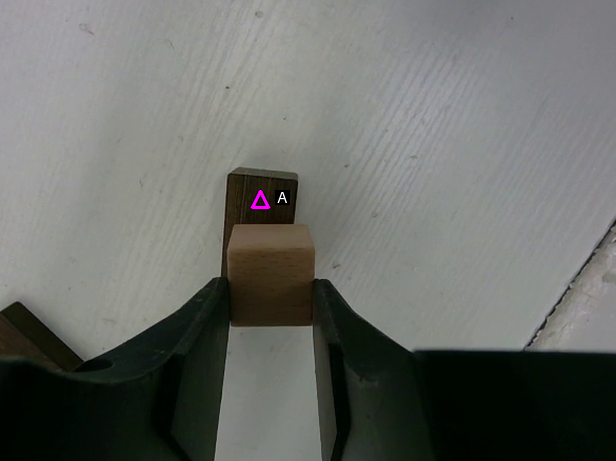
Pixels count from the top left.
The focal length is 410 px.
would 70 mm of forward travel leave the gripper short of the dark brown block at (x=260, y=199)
no

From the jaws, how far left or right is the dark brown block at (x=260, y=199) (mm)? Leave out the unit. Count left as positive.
+4

